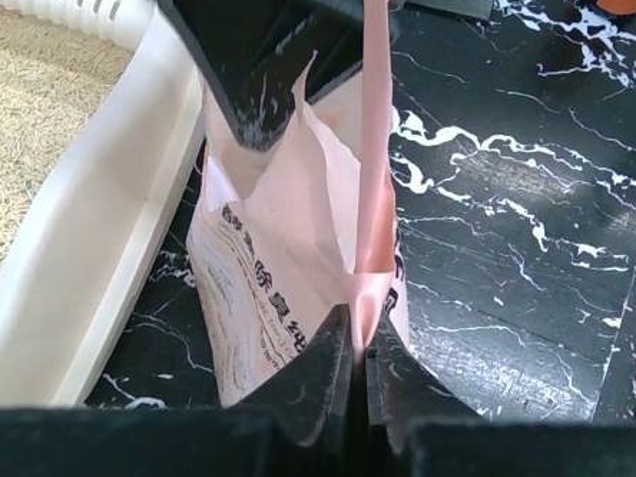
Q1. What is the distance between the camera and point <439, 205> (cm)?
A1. 42.4

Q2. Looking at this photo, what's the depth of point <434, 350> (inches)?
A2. 15.6

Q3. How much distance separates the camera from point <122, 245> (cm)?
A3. 33.5

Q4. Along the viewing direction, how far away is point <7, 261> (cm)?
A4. 27.7

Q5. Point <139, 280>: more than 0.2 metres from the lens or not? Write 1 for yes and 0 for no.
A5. 1

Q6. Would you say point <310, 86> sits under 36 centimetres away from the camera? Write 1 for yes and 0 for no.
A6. 1

